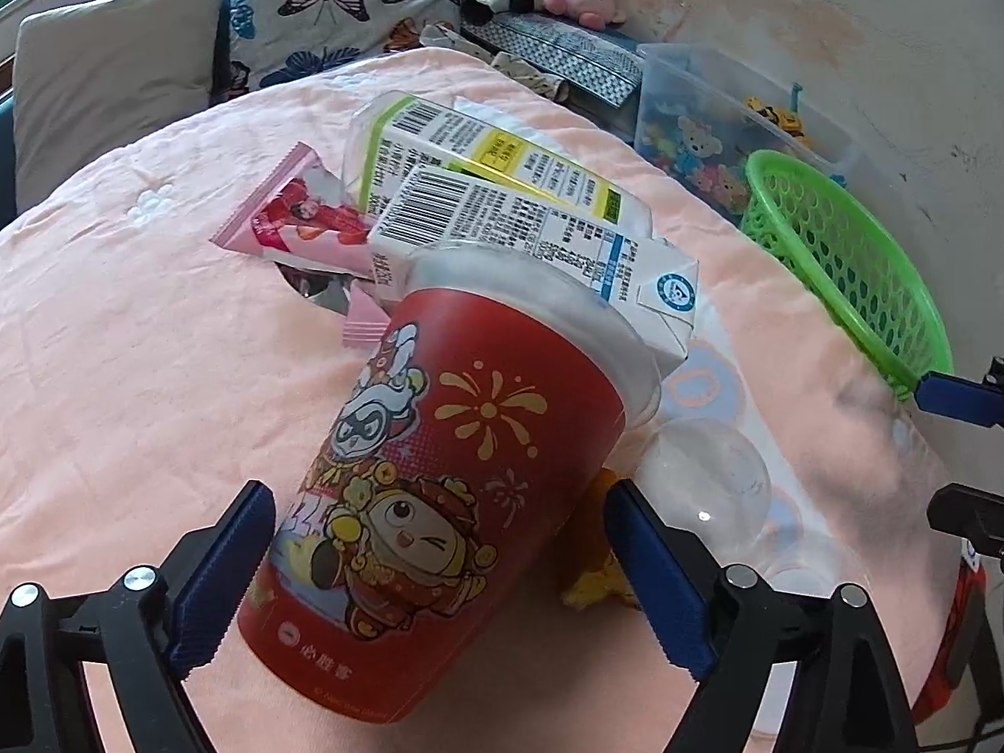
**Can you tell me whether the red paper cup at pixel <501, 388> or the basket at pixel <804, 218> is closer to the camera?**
red paper cup

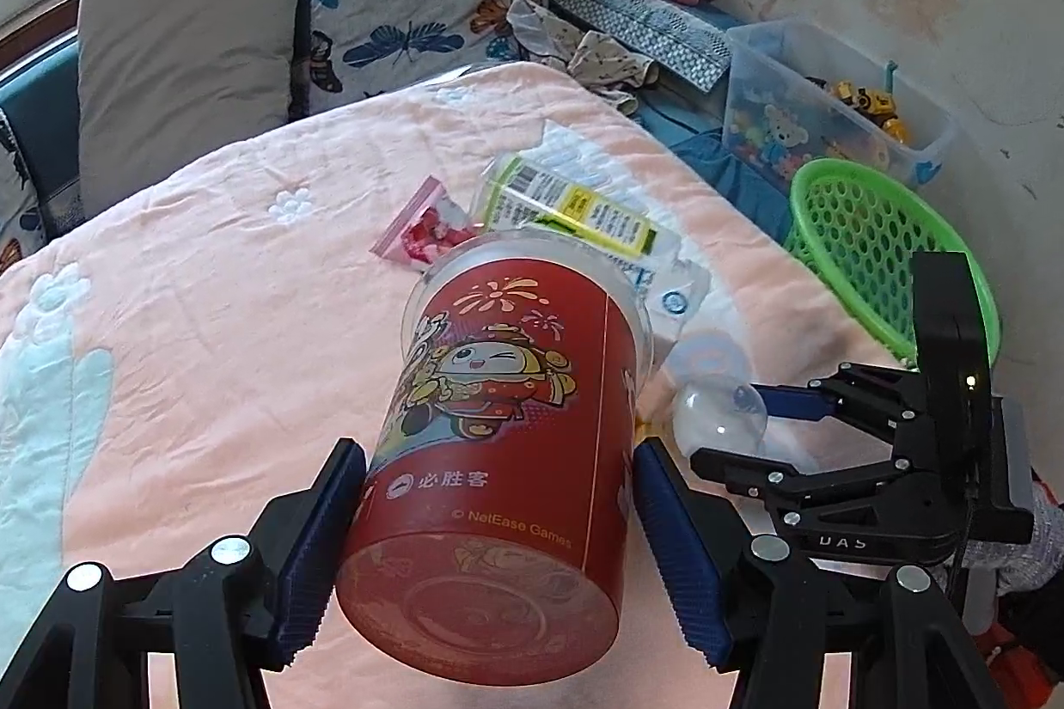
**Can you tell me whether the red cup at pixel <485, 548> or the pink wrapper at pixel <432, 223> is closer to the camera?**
red cup

